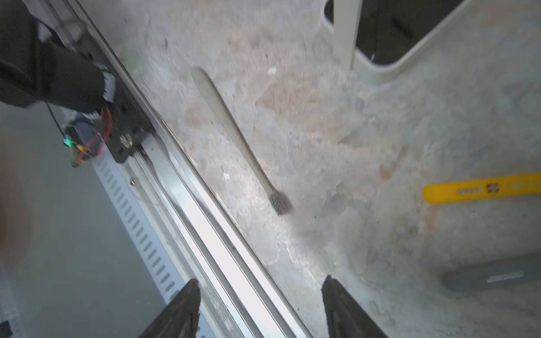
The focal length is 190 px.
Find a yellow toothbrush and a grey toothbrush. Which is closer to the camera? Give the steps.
Yellow toothbrush: pixel (449, 191), depth ≈ 13.5 cm
Grey toothbrush: pixel (201, 79), depth ≈ 22.9 cm
Depths: 13.5 < 22.9
Answer: yellow toothbrush
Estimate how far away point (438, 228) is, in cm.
14.5
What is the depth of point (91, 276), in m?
0.292
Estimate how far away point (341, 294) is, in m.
0.078
